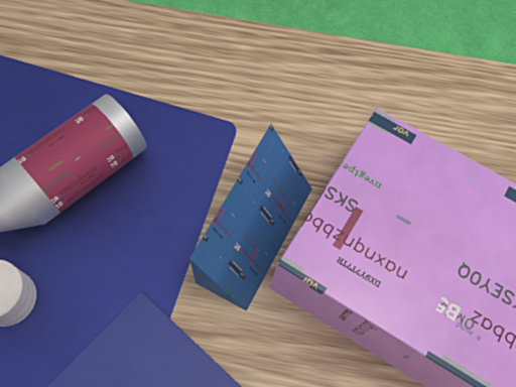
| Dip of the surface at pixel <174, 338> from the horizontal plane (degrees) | 0° |
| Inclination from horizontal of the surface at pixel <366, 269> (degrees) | 0° |
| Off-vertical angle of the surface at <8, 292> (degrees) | 90° |
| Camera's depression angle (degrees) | 68° |
